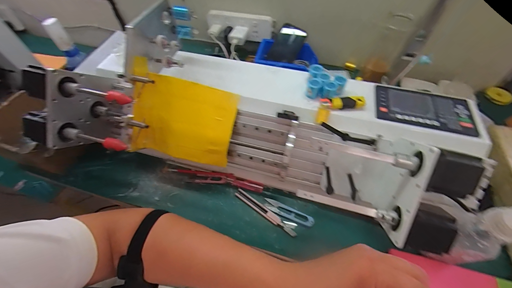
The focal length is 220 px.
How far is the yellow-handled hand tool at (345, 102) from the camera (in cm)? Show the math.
Edges: (321, 104), (365, 101)
Physical size parallel to the image plane ~ 8.2 cm
Apparent size = sqrt((365 - 321)**2 + (104 - 101)**2) = 44 px
Distance from the camera = focal length * physical size / apparent size = 220 * 8.2 / 44 = 41.0 cm
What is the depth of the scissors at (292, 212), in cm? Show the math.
Edges: (264, 199), (314, 222)
Physical size parallel to the image plane ~ 10.8 cm
Apparent size = sqrt((314 - 264)**2 + (222 - 199)**2) = 55 px
Distance from the camera = focal length * physical size / apparent size = 220 * 10.8 / 55 = 43.2 cm
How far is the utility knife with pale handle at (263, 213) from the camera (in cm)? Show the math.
Edges: (235, 192), (296, 233)
Physical size parallel to the image plane ~ 14.5 cm
Apparent size = sqrt((296 - 235)**2 + (233 - 192)**2) = 73 px
Distance from the camera = focal length * physical size / apparent size = 220 * 14.5 / 73 = 43.7 cm
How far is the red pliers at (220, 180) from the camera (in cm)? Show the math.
Edges: (166, 170), (263, 184)
Physical size parallel to the image plane ~ 20.8 cm
Apparent size = sqrt((263 - 166)**2 + (184 - 170)**2) = 98 px
Distance from the camera = focal length * physical size / apparent size = 220 * 20.8 / 98 = 46.7 cm
